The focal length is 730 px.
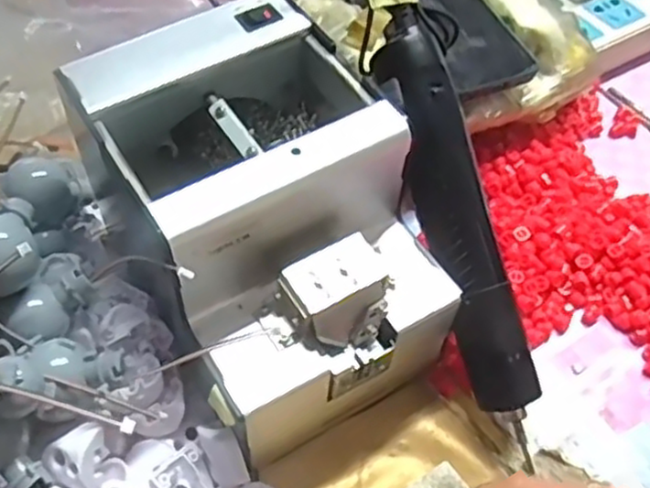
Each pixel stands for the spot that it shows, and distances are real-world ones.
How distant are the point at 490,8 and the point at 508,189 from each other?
5.04 inches

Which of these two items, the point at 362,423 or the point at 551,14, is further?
the point at 551,14

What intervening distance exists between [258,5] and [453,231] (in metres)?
0.155

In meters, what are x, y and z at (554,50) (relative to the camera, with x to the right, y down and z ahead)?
(0.155, -0.130, 0.509)

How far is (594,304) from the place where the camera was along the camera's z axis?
447mm

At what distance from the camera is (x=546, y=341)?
435 mm

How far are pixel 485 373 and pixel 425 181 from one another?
10.4cm

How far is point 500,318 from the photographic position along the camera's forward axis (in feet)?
1.230

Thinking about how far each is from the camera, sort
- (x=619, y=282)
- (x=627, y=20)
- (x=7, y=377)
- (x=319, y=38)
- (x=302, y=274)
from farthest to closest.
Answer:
(x=627, y=20), (x=619, y=282), (x=319, y=38), (x=302, y=274), (x=7, y=377)

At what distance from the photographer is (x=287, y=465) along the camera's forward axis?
1.246 feet

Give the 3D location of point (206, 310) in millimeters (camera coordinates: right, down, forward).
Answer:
(-57, 32, 344)

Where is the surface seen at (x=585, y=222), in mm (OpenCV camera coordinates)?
(164, -13, 472)

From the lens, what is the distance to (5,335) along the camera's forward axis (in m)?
0.312

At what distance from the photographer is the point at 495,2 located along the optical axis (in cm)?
51.6

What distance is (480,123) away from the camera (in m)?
0.481

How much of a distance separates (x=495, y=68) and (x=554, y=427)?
0.228 meters

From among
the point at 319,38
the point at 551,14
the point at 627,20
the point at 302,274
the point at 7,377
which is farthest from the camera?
the point at 627,20

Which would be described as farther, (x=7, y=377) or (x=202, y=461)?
(x=202, y=461)

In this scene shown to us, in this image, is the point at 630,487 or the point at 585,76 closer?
the point at 630,487

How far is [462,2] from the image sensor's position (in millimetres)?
514

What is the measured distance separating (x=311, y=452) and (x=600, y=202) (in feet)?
0.830

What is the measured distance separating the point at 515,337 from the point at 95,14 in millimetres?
358

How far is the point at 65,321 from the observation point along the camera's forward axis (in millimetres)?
340
